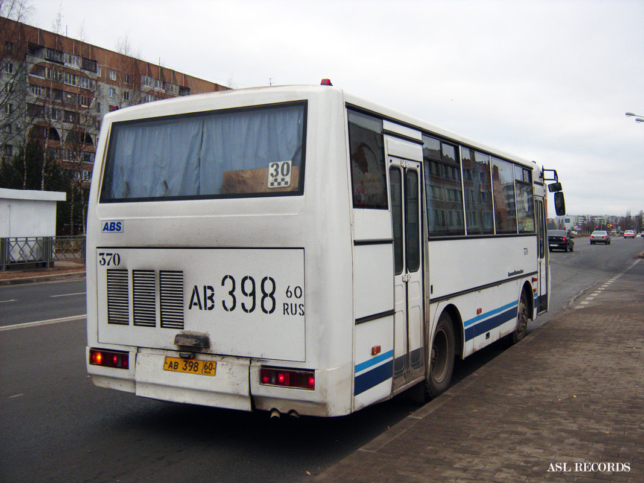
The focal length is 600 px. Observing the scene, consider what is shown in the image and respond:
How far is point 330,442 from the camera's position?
5.29 m

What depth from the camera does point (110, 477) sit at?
14.5 feet

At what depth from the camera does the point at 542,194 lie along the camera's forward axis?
11.6 meters

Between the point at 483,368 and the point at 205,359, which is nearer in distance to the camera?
the point at 205,359

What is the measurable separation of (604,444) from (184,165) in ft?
13.5

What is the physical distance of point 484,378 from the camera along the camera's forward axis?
7.01 metres

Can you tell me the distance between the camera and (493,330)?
841 centimetres

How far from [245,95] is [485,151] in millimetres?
4417

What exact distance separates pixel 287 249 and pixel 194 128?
1.48 m

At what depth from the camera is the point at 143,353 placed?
16.9ft

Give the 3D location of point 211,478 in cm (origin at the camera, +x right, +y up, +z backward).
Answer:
(-81, -174, -440)

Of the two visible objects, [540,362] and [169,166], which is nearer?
[169,166]

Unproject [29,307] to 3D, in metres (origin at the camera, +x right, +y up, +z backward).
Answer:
(-6.57, -1.49, -13.48)

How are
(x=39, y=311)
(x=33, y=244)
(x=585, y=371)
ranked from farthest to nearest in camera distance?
(x=33, y=244) → (x=39, y=311) → (x=585, y=371)

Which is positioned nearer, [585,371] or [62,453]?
[62,453]

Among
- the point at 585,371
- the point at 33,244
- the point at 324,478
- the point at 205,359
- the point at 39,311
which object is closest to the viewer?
the point at 324,478

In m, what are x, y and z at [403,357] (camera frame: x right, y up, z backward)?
(0.77, -1.08, -5.61)

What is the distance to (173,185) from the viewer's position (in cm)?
522

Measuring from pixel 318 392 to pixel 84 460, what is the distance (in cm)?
200

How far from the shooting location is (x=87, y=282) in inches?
217

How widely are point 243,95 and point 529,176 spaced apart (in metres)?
7.25

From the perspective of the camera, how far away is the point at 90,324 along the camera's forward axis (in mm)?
5480

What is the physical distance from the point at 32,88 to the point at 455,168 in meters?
56.7
